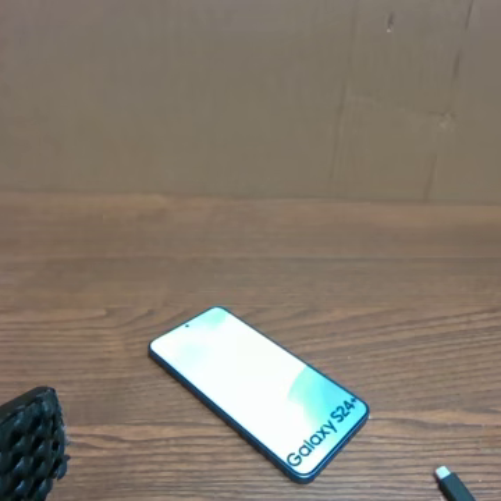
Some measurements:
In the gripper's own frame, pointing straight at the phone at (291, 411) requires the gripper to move down.
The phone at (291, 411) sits 0.21 meters from the gripper's fingertips.
